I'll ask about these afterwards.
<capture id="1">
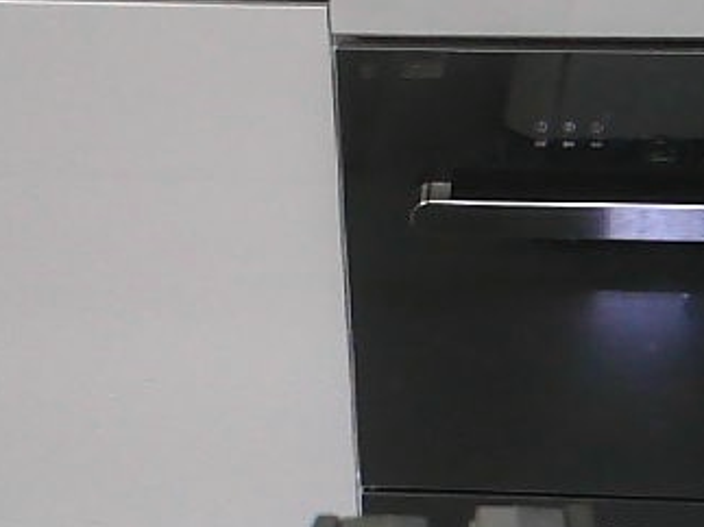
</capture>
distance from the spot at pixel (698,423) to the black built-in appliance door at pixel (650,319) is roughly 14 centimeters
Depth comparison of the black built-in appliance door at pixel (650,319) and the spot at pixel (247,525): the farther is the spot at pixel (247,525).
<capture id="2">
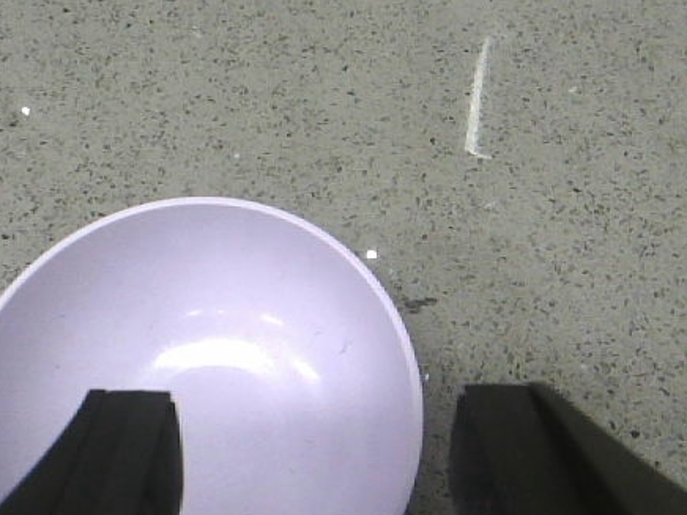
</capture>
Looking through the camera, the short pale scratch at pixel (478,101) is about 34 centimeters away.
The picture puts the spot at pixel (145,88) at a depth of 34 centimeters.
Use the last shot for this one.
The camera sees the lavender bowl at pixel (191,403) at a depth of 27 centimeters.
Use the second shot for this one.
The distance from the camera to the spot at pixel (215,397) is 27 centimeters.
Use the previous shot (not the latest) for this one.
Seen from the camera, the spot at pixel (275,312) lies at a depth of 105 centimeters.
